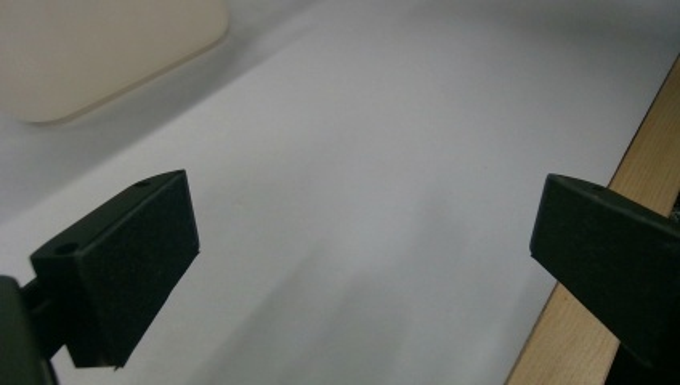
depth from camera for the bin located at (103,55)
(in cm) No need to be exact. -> 17 cm
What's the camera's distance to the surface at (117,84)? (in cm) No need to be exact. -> 18 cm
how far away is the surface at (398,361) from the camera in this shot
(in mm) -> 120 mm
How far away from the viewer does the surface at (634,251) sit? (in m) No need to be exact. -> 0.06 m
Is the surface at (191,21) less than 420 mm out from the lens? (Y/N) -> Y
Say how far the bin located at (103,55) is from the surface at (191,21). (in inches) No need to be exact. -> 2 in
